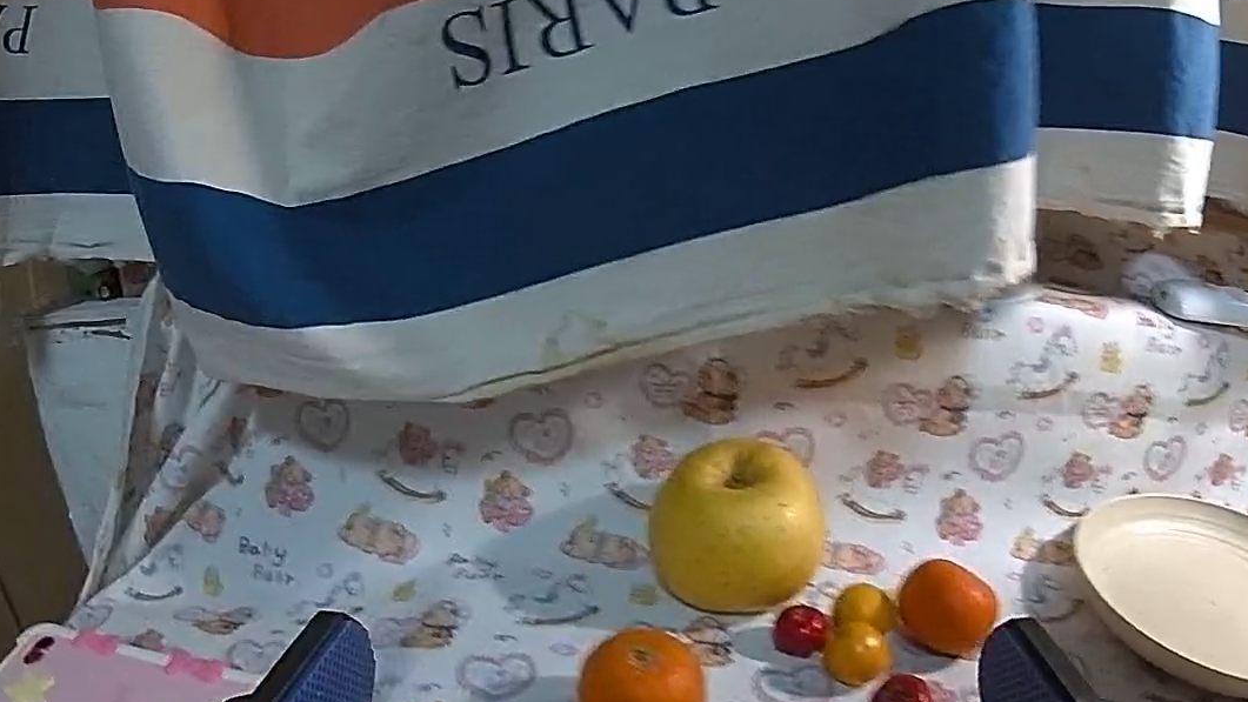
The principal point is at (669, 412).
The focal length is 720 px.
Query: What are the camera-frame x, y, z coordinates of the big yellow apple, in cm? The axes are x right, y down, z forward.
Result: [2.8, 5.0, 31.3]
